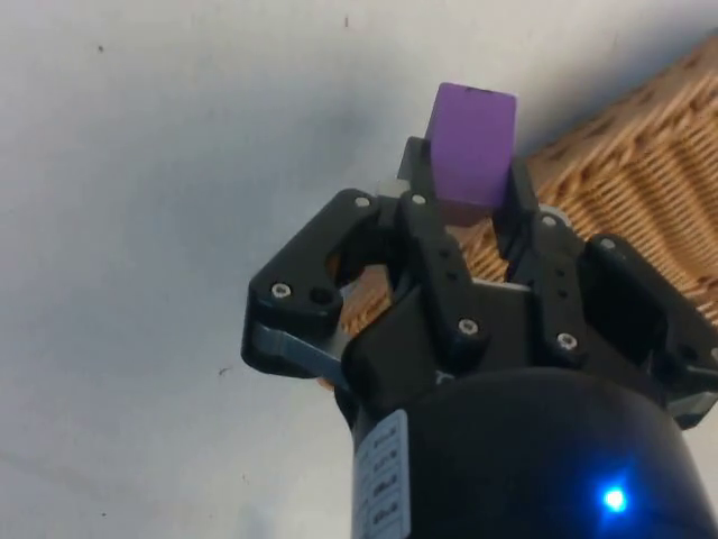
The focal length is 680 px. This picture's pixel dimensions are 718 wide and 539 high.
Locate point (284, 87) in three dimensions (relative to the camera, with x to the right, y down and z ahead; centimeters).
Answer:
(-3.7, -9.4, 33.0)

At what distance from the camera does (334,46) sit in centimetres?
31.8

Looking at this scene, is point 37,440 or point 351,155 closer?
point 351,155

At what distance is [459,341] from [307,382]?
348mm

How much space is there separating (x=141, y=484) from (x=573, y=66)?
1.444ft

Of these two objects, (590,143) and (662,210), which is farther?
(662,210)

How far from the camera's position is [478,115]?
0.22 meters

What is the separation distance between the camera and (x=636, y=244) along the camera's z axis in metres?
0.38

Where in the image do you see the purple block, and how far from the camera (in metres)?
[469,152], 0.221 metres

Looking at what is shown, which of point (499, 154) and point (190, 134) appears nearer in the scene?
point (499, 154)

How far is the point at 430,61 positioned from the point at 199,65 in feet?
0.36

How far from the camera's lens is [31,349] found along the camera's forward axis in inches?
17.57

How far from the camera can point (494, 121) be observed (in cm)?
22.3

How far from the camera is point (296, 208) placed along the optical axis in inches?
14.81

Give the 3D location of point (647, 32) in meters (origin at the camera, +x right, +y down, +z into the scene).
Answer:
(0.132, -0.115, 0.317)

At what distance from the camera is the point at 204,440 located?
512mm

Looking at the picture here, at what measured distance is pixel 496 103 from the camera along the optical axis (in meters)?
0.23
